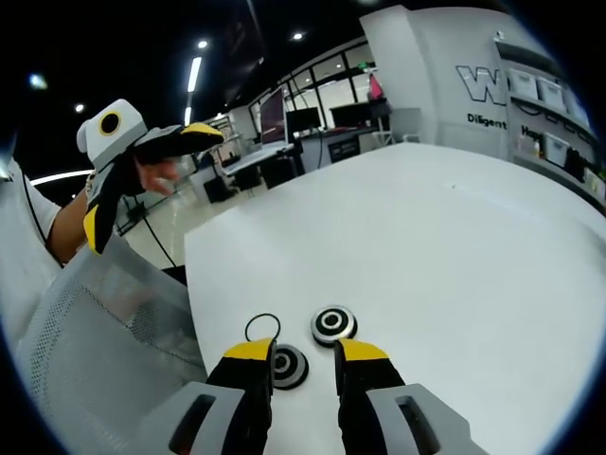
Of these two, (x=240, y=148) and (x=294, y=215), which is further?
(x=240, y=148)

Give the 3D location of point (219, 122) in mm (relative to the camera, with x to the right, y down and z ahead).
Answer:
(-2368, -3263, 4435)

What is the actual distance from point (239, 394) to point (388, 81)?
265.2cm

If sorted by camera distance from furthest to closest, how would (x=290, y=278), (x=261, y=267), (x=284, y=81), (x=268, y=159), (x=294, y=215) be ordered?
(x=284, y=81), (x=268, y=159), (x=294, y=215), (x=261, y=267), (x=290, y=278)

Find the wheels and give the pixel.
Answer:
(286, 366)

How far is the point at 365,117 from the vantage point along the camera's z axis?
8.138 feet

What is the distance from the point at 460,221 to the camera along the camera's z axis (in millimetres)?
272

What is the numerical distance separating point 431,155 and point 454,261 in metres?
0.65

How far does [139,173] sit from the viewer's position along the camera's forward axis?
0.18m

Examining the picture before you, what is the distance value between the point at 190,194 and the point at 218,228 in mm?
4571

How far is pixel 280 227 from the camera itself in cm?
39.7

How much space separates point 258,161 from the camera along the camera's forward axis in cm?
65.4

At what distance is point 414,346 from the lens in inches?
5.74

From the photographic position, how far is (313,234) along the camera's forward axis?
345 millimetres

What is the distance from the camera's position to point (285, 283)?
0.26m

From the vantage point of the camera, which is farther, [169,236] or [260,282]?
[169,236]

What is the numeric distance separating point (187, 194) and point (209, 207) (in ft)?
4.71

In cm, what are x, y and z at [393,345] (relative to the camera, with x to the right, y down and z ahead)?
(8.1, 9.6, 15.4)
